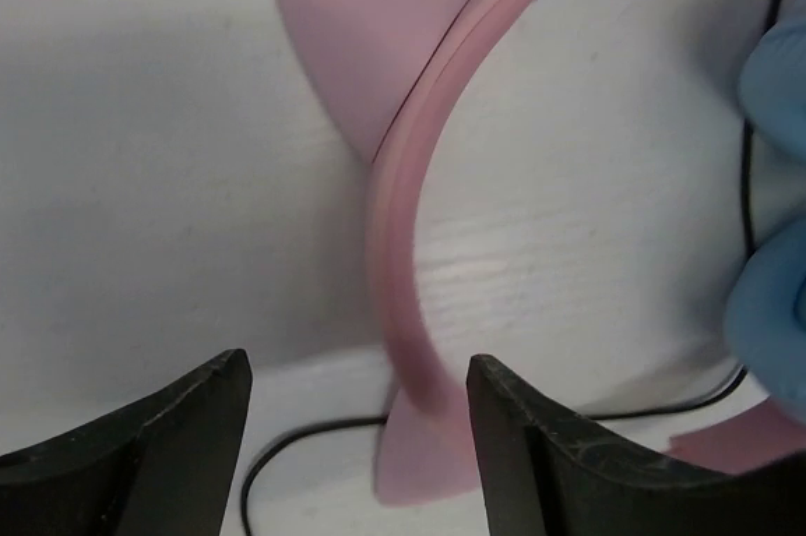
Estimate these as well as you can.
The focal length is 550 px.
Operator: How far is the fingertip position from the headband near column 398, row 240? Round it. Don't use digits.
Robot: four centimetres
